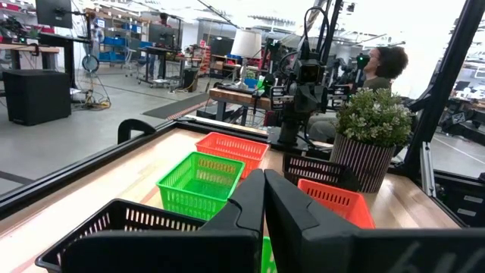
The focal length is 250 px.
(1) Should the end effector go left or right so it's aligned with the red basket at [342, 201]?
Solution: To center on the red basket at [342, 201], the arm must translate right.
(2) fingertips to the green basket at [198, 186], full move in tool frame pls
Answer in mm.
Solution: The hand-frame displacement from the fingertips to the green basket at [198, 186] is 101 mm left, 196 mm down and 323 mm forward.
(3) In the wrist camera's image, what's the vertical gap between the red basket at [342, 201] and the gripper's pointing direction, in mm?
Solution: In end-effector coordinates, the vertical delta from the gripper's pointing axis to the red basket at [342, 201] is 209 mm down.
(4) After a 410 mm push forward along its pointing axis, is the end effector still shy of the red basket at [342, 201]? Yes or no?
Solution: No.
